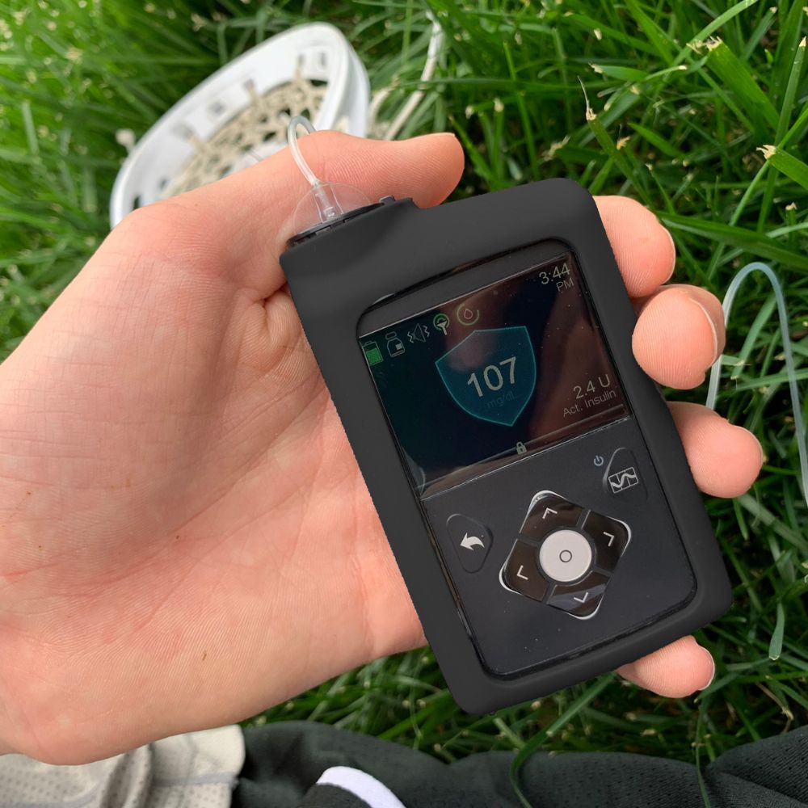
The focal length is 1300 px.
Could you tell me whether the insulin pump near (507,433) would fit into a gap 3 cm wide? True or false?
false
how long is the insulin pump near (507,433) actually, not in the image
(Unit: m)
0.112 m
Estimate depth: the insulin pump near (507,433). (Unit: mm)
232 mm
